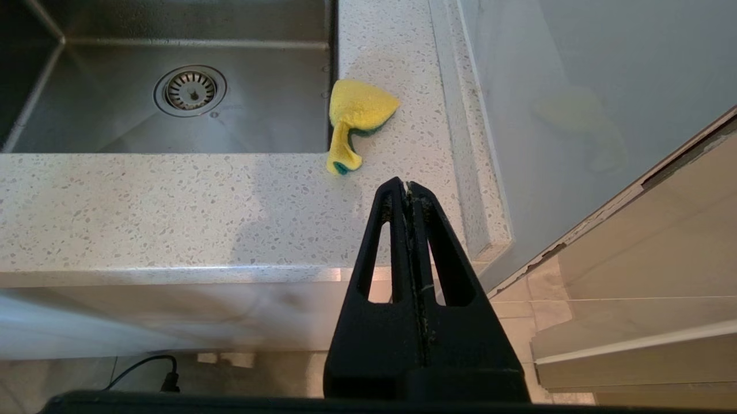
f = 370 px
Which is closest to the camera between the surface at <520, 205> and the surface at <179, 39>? The surface at <520, 205>
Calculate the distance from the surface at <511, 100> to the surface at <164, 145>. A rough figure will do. 515 mm
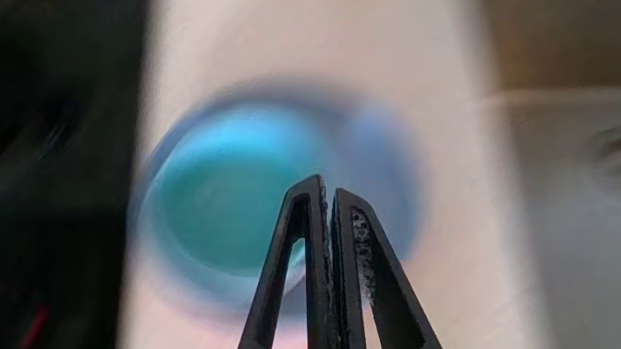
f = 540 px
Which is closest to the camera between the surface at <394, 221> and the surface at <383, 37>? The surface at <394, 221>
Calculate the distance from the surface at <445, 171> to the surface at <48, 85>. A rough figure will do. 359 mm
